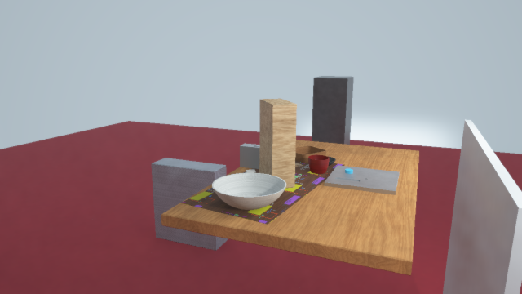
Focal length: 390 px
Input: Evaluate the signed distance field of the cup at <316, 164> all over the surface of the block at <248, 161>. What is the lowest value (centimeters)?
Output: 14.2
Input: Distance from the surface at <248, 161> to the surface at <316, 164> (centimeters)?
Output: 21.5
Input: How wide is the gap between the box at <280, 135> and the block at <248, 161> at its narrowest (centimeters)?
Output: 5.8
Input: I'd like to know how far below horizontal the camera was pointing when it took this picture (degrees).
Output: 13
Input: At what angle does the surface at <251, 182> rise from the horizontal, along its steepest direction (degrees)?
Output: 52
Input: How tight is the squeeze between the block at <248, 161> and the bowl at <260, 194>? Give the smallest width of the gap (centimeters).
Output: 19.8
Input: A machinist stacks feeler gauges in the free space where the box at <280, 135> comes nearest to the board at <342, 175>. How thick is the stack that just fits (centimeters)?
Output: 8.3
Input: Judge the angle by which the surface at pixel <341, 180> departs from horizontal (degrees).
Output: 1
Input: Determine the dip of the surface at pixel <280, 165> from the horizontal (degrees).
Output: 90
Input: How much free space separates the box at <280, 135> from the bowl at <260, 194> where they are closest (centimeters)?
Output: 2.6
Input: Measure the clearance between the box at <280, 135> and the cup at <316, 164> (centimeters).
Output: 8.8
